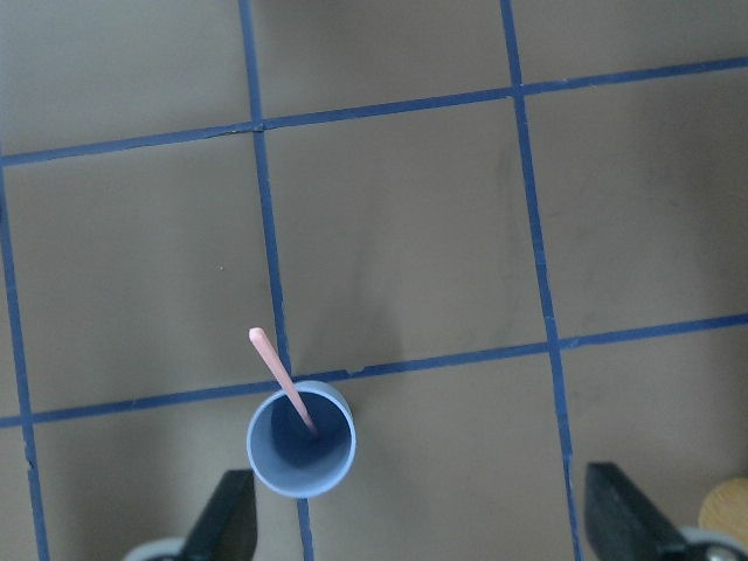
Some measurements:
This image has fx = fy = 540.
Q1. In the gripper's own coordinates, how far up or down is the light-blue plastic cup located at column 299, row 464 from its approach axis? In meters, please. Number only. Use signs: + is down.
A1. 0.122

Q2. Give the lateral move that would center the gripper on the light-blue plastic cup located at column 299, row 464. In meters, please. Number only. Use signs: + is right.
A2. -0.075

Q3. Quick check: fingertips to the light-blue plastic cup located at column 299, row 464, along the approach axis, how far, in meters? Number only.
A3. 0.268

